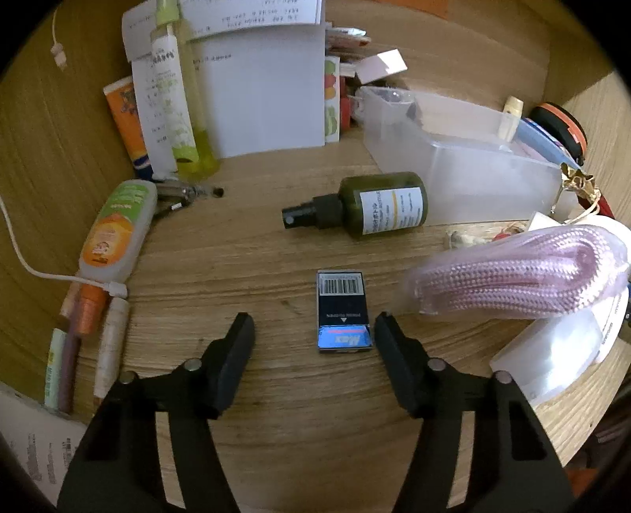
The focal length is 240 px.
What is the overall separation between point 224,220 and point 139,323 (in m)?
0.101

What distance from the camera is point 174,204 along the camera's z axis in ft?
0.642

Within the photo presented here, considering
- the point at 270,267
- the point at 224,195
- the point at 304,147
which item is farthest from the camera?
the point at 304,147

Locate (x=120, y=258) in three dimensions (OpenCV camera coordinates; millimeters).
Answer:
(-148, 2, 141)

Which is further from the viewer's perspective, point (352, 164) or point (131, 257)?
point (352, 164)

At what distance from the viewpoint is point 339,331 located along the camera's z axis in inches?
4.49

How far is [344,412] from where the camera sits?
9.4 cm

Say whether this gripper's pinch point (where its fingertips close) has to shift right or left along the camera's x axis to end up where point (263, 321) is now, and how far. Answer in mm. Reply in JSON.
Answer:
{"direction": "left", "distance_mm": 28}

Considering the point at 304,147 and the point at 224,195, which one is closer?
the point at 224,195

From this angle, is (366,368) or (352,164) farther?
(352,164)

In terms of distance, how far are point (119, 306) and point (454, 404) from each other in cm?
18.5

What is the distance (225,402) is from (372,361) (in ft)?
0.240

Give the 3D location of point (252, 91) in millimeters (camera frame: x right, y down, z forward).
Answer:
(-68, -177, 212)

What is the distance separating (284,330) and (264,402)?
0.040 metres

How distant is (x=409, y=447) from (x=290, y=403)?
6.1cm

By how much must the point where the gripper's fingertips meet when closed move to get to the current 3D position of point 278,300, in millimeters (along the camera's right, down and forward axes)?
(-21, -9, 4)

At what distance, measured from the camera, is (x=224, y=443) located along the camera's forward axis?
0.269 feet

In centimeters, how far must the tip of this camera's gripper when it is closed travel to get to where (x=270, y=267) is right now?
4.3

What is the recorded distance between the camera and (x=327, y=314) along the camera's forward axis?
11.9 centimetres

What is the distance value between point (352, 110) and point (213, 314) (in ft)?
0.963

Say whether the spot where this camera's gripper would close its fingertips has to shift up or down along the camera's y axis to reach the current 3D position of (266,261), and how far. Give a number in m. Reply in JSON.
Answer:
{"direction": "up", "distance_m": 0.031}

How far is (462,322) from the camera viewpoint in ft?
0.395

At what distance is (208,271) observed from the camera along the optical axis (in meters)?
0.148

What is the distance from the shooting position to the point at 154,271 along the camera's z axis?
14.8 cm

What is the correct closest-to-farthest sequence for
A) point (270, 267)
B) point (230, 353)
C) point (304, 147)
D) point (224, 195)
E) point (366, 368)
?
point (230, 353) < point (366, 368) < point (270, 267) < point (224, 195) < point (304, 147)

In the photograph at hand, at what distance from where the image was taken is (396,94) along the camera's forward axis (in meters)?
0.232

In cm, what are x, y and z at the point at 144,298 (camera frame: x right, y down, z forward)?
(-11.5, 2.9, 13.3)
